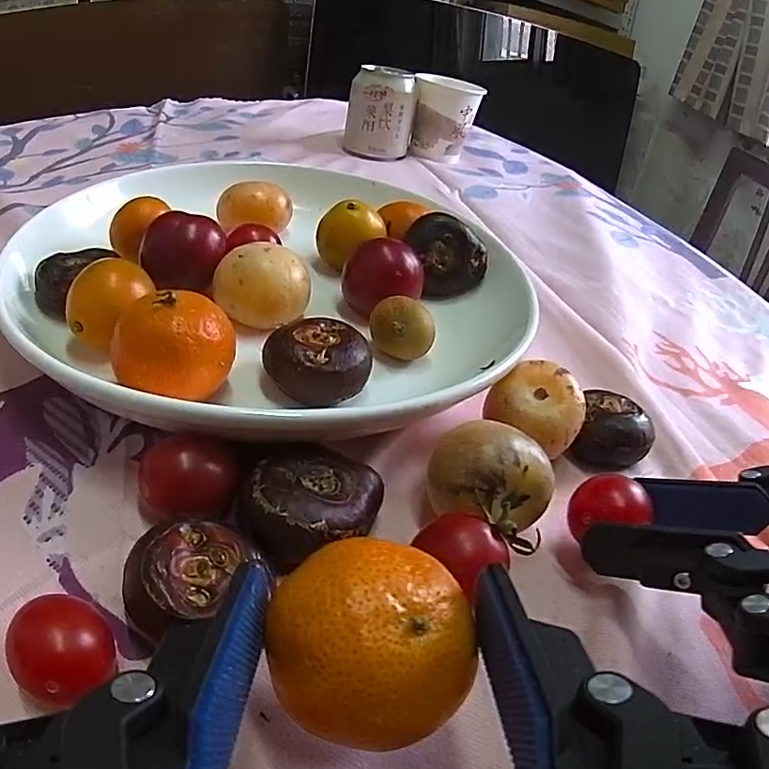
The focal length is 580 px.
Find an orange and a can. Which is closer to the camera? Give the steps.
Orange: at (369, 641), depth: about 10.1 cm
Can: at (379, 108), depth: about 47.9 cm
Depths: 10.1 < 47.9
Answer: orange
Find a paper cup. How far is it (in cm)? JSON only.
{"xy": [448, 103], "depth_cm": 48.9}
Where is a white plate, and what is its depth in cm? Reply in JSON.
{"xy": [484, 332], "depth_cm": 26.3}
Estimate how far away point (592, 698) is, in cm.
7.3
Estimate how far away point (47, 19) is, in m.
0.796
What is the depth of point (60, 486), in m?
0.176
